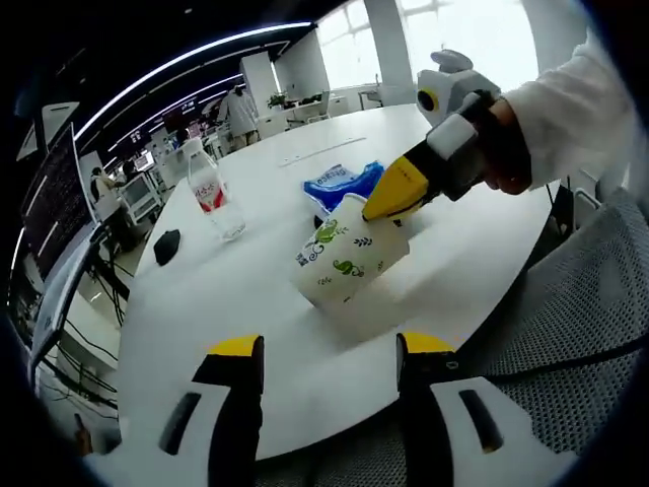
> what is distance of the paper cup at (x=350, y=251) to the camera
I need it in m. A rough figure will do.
approximately 0.15 m
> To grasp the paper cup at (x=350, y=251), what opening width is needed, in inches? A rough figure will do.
approximately 3 in
